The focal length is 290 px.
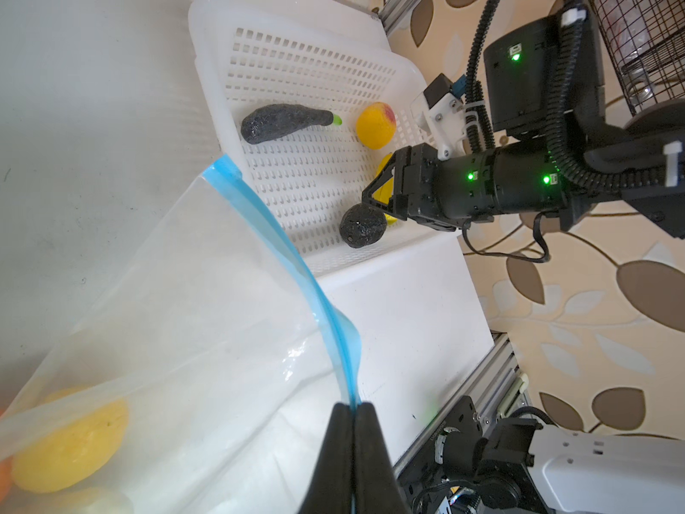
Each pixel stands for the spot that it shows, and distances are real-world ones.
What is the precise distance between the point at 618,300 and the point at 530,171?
1.476 ft

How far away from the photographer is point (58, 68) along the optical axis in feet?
0.89

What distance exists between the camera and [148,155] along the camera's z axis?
0.29 m

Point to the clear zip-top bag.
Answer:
[192,312]

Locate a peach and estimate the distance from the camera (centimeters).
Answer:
(375,124), 43.9 centimeters

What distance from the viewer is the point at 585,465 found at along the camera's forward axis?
0.26m

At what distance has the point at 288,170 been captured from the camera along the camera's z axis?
0.39 m

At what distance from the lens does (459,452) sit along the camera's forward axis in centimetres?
37.5

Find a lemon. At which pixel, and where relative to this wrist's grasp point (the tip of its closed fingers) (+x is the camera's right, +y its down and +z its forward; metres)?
[72, 449], offset (-0.171, 0.061, 0.092)

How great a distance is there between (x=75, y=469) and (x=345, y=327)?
210 millimetres

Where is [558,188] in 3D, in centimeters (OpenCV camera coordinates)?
(15.5, -4.6, 19.8)

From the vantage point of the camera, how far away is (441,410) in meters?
0.45

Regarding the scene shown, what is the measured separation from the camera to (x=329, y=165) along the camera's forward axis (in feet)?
1.41

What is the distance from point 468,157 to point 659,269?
43.5 cm

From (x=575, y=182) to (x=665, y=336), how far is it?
18.92 inches

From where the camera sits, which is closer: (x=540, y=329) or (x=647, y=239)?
(x=647, y=239)

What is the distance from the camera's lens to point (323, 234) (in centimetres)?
39.4

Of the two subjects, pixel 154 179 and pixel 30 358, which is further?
pixel 154 179

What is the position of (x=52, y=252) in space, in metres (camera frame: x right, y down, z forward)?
(-0.230, -0.004, 0.239)
